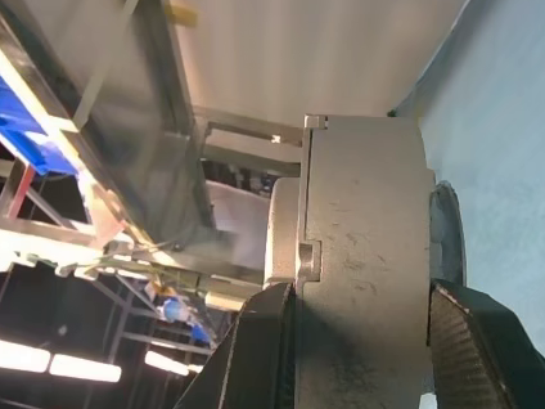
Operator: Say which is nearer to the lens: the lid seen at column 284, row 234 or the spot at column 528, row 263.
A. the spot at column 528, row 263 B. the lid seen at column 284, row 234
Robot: B. the lid seen at column 284, row 234
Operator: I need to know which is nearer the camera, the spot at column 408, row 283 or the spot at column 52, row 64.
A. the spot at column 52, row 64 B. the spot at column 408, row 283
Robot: B. the spot at column 408, row 283
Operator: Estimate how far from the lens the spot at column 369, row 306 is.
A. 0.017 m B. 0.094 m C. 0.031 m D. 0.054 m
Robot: B. 0.094 m
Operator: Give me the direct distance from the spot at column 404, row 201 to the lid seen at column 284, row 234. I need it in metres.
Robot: 0.028 m.
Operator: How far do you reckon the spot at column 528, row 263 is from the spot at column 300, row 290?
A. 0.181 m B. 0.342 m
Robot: B. 0.342 m
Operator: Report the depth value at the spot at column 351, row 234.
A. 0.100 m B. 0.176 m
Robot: A. 0.100 m
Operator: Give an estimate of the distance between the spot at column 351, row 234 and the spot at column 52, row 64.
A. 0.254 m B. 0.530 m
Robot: B. 0.530 m
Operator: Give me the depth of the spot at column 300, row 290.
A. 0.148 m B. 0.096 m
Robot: B. 0.096 m
